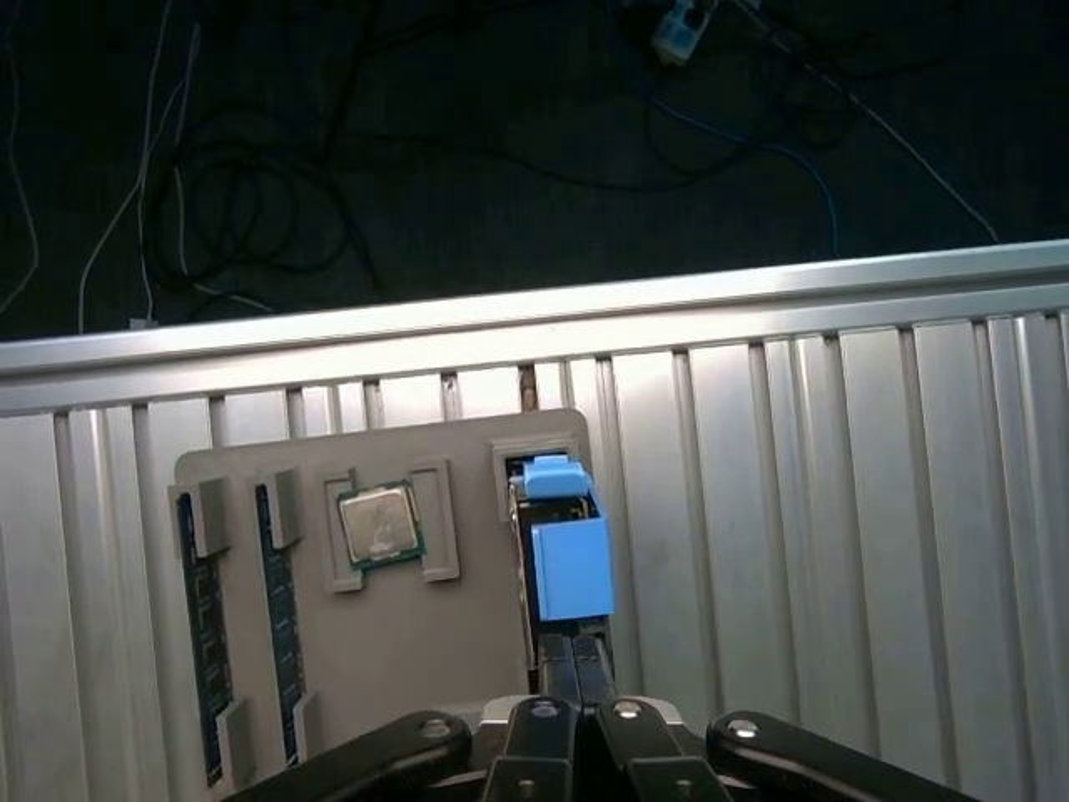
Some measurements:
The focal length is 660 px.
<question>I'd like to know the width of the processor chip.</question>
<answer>3.5 centimeters</answer>
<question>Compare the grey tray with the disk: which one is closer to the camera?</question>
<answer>The disk</answer>
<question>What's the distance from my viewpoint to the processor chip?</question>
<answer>31.7 centimeters</answer>
